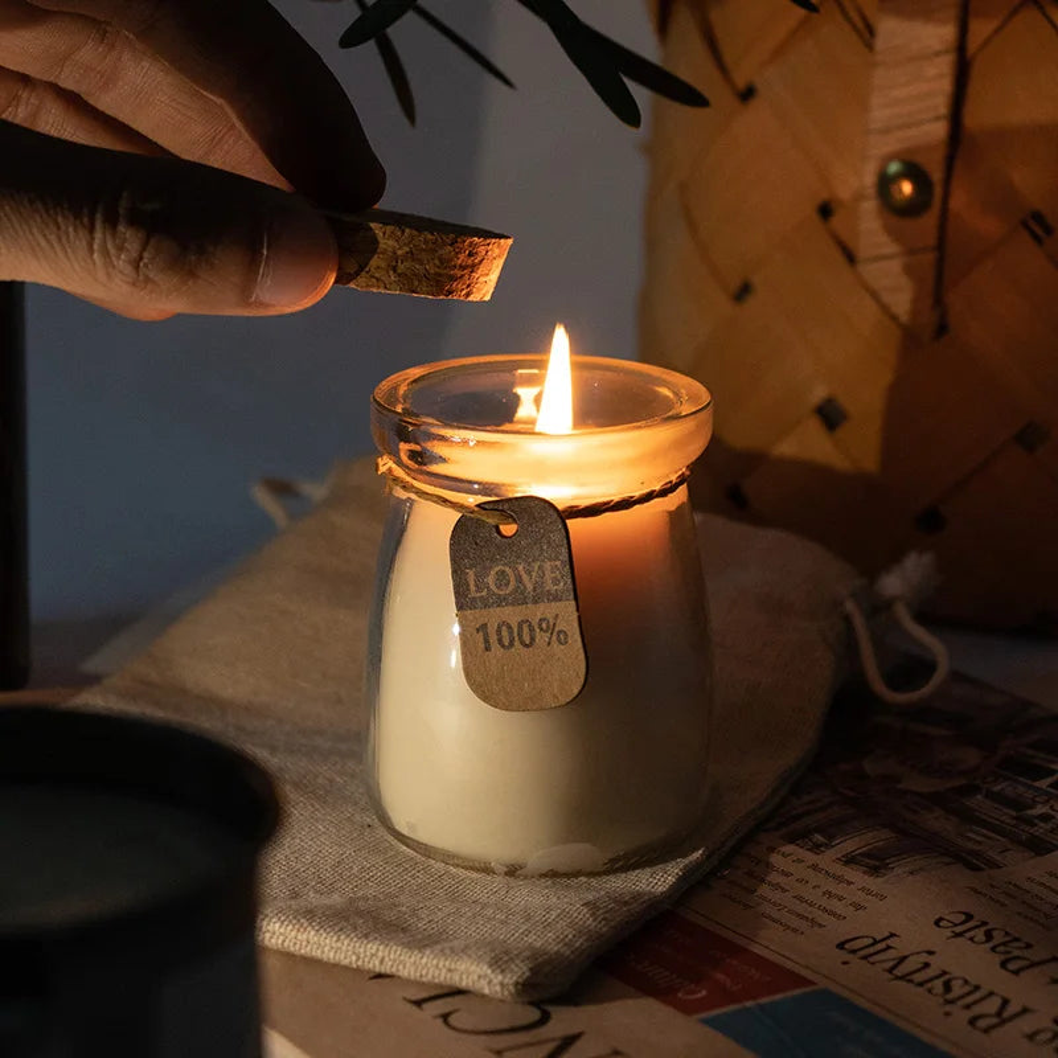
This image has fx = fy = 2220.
The surface at 1007,56 has a depth from the camera of 436 mm.
From the kraft paper tag at pixel 517,607 to the cork disc held in hand at pixel 417,255 it is 58 mm.
Of the surface at 298,909 and the linen drawstring pouch, the more distant from the viewpoint is the linen drawstring pouch.
The glass jar and the surface at 921,102 differ in depth, and the closer of them is the glass jar.
